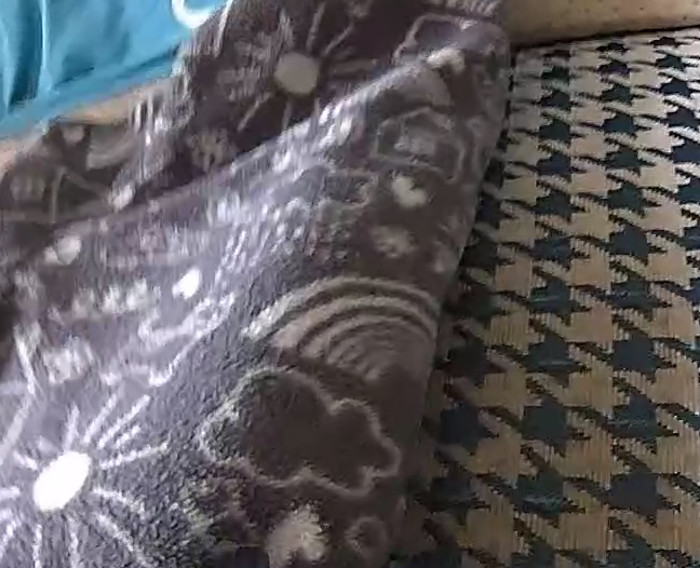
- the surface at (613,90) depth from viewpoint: 351 millimeters
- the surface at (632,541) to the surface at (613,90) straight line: 223 millimeters
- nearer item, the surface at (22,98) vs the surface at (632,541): the surface at (632,541)
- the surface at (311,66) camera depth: 311 millimeters
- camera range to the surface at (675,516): 201 millimeters
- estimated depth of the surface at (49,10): 410 millimeters
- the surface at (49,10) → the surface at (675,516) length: 394 millimeters
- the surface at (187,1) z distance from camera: 396 millimeters
